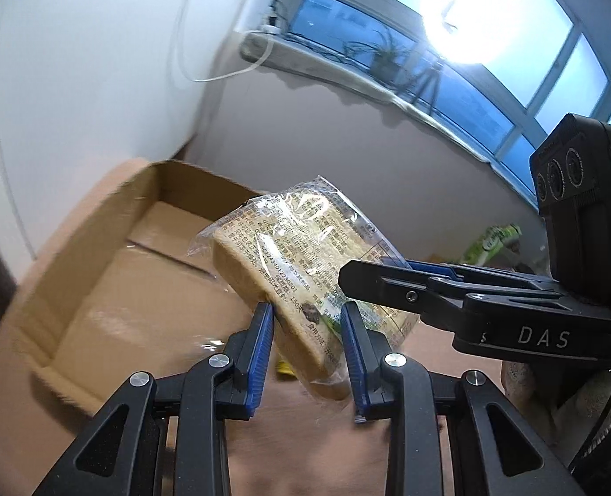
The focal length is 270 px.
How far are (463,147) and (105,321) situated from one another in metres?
0.927

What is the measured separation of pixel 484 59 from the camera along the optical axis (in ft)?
1.729

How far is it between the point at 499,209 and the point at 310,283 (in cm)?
104.8

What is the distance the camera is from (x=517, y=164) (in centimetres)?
145.0

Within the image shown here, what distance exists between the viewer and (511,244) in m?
0.880

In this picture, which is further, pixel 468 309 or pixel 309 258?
pixel 309 258

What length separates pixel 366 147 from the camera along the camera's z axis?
730 mm

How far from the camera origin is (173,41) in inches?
11.79

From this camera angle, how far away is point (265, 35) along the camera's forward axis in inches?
20.52

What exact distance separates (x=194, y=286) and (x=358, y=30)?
4.676ft

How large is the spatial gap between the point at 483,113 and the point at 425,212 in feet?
3.510

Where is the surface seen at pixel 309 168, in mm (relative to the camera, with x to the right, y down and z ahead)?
(11, -239, 786)

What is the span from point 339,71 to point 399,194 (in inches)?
17.13

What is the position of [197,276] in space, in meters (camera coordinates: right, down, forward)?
(-0.110, 0.030, 0.260)

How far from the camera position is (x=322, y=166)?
2.559 feet

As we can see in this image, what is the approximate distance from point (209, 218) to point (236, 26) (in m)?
0.559

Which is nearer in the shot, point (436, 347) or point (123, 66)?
point (123, 66)

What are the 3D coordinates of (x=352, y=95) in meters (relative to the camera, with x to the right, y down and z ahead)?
(0.123, -0.405, 0.627)

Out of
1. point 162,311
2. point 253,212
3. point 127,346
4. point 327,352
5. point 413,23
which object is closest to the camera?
point 327,352

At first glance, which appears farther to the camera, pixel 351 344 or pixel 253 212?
pixel 253 212

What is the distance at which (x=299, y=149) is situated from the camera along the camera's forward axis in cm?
74.5

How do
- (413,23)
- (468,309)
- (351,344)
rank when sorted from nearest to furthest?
1. (468,309)
2. (351,344)
3. (413,23)

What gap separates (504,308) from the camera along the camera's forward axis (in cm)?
6.3
